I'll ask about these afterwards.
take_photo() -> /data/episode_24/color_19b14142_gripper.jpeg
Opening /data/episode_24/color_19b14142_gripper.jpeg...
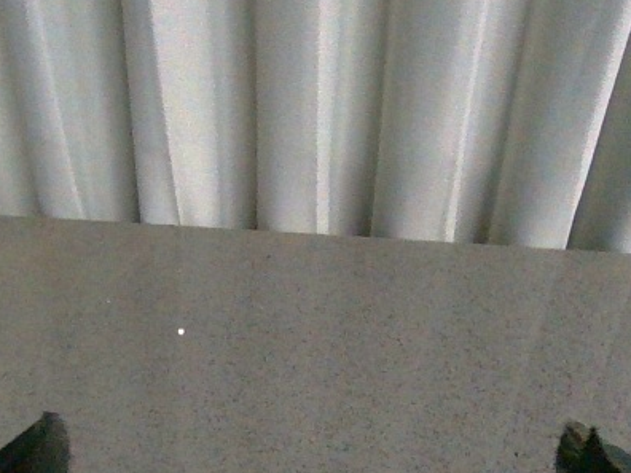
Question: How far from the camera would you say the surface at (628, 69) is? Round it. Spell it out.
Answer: sixty-four centimetres

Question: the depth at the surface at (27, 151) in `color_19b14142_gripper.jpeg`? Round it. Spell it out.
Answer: sixty-nine centimetres

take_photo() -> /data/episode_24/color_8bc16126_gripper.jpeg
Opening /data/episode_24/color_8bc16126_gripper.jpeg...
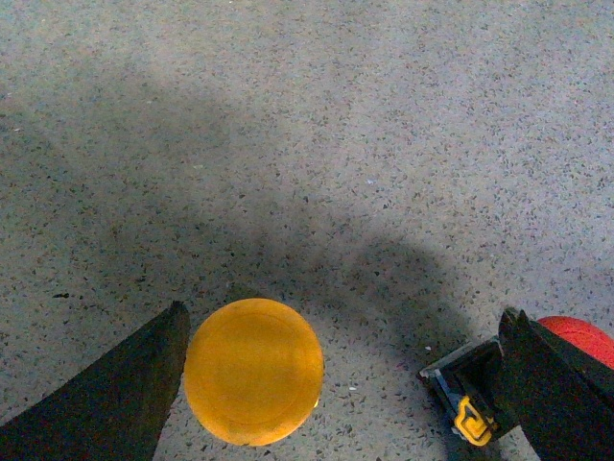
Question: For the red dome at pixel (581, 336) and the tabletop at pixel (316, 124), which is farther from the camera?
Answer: the tabletop

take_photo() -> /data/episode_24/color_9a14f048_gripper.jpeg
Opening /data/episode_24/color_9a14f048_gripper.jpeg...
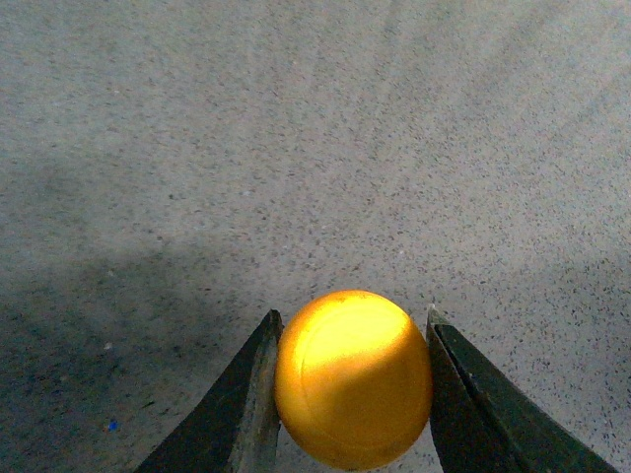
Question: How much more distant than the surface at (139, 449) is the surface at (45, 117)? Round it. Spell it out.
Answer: seven centimetres

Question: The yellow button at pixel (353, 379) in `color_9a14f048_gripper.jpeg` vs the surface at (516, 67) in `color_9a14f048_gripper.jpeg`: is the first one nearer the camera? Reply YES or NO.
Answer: YES

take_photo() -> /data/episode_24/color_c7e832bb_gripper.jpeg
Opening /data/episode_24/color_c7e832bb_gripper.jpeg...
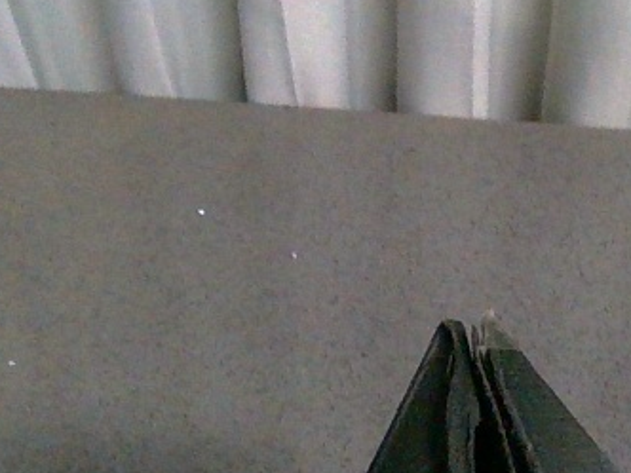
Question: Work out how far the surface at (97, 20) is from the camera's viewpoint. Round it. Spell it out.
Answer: sixty-eight centimetres

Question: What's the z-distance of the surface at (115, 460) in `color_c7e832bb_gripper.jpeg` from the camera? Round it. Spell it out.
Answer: thirty-nine centimetres

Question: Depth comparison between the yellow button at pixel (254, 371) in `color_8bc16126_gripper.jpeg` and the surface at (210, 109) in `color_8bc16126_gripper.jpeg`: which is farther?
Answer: the surface at (210, 109) in `color_8bc16126_gripper.jpeg`

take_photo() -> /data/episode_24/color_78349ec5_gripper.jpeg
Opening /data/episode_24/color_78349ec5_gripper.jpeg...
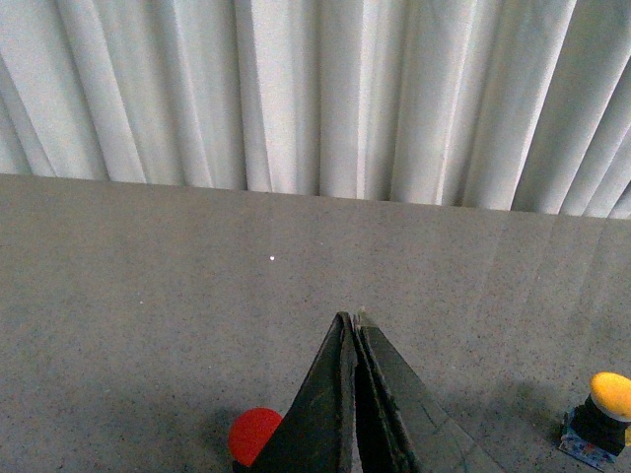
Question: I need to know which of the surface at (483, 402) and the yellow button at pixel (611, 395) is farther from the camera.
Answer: the surface at (483, 402)

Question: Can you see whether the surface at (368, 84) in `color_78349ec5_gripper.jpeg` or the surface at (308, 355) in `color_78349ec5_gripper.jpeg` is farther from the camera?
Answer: the surface at (368, 84) in `color_78349ec5_gripper.jpeg`

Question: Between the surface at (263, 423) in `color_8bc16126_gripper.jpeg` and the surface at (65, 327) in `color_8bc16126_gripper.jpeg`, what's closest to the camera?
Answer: the surface at (263, 423) in `color_8bc16126_gripper.jpeg`

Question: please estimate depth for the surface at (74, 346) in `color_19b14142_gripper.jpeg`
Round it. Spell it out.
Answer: fifty-two centimetres

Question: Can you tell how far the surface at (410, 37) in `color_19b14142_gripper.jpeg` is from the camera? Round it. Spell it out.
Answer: sixty-three centimetres

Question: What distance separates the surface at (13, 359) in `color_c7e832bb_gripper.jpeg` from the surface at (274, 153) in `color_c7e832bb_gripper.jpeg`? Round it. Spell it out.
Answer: twenty-six centimetres

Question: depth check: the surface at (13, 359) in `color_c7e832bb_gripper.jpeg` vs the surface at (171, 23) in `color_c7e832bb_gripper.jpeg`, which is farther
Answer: the surface at (171, 23) in `color_c7e832bb_gripper.jpeg`

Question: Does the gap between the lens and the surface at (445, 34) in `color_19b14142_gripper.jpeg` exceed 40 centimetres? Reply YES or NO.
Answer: YES

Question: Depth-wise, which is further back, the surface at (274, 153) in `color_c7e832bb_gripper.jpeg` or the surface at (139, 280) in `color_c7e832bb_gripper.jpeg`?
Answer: the surface at (274, 153) in `color_c7e832bb_gripper.jpeg`

